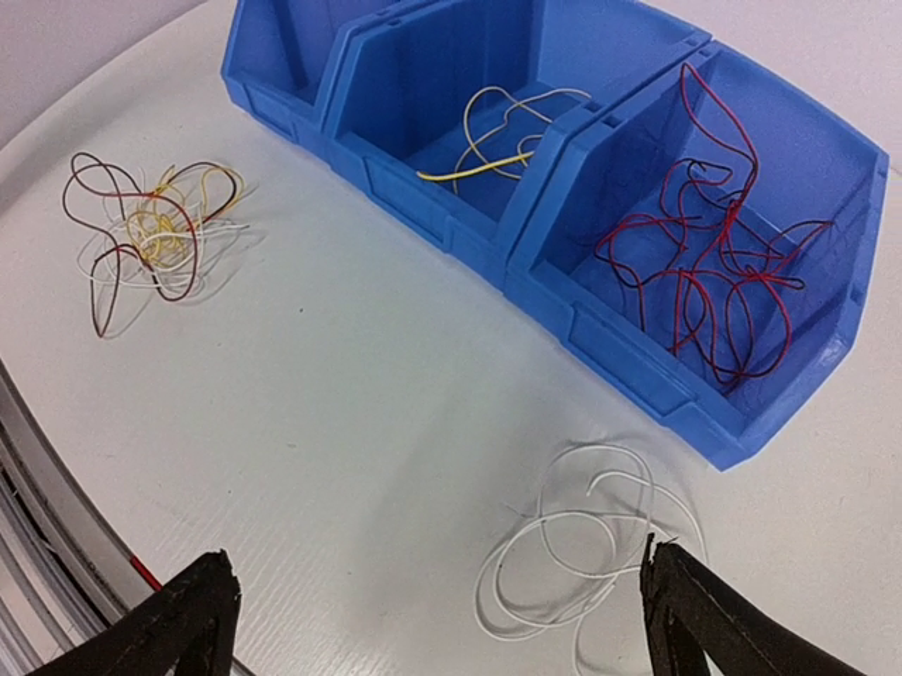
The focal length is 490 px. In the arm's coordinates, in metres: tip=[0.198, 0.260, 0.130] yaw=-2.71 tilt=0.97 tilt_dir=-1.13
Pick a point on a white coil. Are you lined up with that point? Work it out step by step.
White coil: at (578, 547)
Spot straight below the gripper: (443, 584)
Gap right in the picture ≈ 0.068 m
Gap up in the picture ≈ 0.015 m
Picture right, in the arm's axes = (cos(yaw), sin(yaw)) = (cos(-2.71), sin(-2.71)) = (-0.908, -0.418)
Picture up, in the arm's axes = (-sin(yaw), cos(yaw)) = (0.418, -0.908)
Move = gap right * picture right + gap up * picture up = 0.068 * (-0.908, -0.418) + 0.015 * (0.418, -0.908) = (-0.055, -0.042) m
Target = tip + move = (0.198, 0.260) + (-0.055, -0.042) = (0.143, 0.218) m
Distance to move = sqrt((-0.055)^2 + (-0.042)^2) = 0.069 m
Lined up (within 0.02 m)? 0.069 >= 0.02, so no
